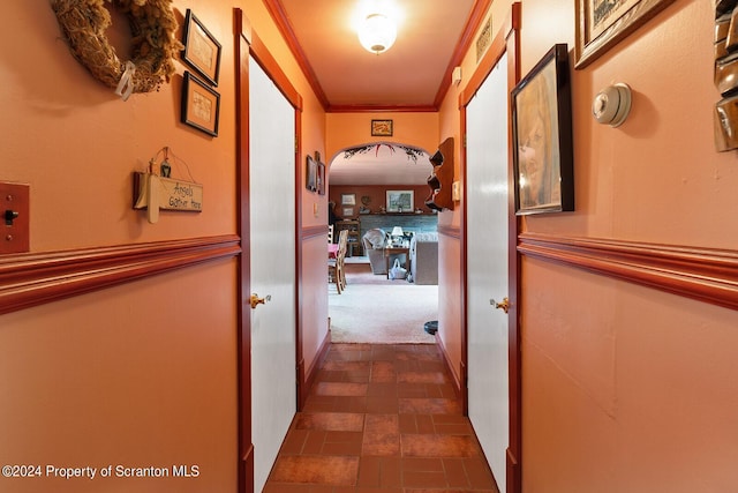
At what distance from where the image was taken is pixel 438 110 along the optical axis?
338cm

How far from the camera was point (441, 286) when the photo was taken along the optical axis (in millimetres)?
3436

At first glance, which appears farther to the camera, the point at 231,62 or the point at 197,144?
the point at 231,62

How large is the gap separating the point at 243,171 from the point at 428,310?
3898 mm

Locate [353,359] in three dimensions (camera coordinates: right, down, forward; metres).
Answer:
(-0.14, 1.02, 3.27)

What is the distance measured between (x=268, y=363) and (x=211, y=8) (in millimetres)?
1489

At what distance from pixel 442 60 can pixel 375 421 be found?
2443 millimetres

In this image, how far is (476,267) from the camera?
2080mm

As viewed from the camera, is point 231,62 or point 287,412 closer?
point 231,62

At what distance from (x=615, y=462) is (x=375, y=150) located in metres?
6.96

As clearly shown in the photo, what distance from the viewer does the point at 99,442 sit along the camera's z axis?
2.40 feet

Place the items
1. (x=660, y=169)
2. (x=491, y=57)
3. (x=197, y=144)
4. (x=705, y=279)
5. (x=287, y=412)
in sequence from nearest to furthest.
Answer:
(x=705, y=279)
(x=660, y=169)
(x=197, y=144)
(x=491, y=57)
(x=287, y=412)

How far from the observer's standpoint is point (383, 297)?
18.9 feet

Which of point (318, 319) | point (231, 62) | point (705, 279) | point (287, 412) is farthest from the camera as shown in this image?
point (318, 319)

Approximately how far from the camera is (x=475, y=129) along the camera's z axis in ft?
6.74

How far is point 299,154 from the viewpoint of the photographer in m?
2.37

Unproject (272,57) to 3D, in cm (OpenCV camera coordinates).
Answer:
(-50, -97, 187)

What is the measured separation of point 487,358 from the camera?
74.0 inches

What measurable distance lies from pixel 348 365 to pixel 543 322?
220 cm

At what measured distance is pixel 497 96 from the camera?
1656 mm

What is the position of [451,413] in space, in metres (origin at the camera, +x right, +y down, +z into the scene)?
(0.54, 1.09, 2.36)

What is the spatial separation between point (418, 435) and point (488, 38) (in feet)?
7.19

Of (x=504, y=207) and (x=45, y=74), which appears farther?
(x=504, y=207)
